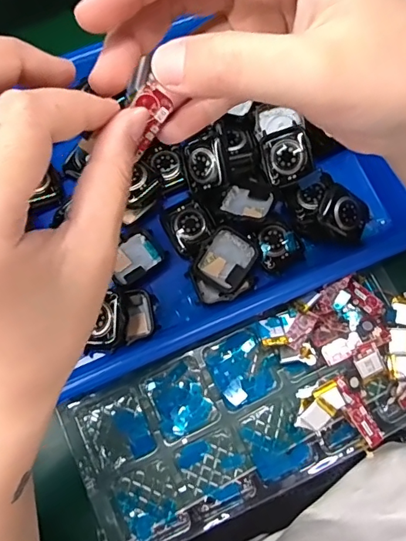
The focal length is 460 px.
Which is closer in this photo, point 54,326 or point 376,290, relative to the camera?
point 54,326

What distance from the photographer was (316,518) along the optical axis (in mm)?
356

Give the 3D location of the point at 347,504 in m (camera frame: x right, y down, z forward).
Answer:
(0.112, 0.182, 0.350)

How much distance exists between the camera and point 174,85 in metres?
0.156

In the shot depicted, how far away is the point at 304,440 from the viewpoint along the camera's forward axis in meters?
0.329

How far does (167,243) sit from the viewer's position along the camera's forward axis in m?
0.349

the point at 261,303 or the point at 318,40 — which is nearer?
the point at 318,40

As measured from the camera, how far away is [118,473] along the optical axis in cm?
32.6

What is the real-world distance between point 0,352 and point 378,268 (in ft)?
0.933

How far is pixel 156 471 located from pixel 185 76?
0.271 m

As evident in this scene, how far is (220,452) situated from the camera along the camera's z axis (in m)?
0.328

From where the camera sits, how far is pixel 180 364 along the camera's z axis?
340 millimetres

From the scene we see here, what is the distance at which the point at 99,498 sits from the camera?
31.2 cm

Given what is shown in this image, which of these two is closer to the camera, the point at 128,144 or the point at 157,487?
the point at 128,144

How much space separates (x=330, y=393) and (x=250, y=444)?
68 millimetres

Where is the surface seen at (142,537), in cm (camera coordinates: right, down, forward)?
(-4.2, 18.6, 31.5)

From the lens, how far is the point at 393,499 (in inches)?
12.81

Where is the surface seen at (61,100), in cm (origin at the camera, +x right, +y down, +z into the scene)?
(-4.1, -5.0, 13.9)

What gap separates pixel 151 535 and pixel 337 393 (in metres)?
0.163

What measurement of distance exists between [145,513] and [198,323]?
13.9cm

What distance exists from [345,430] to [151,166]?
0.242m
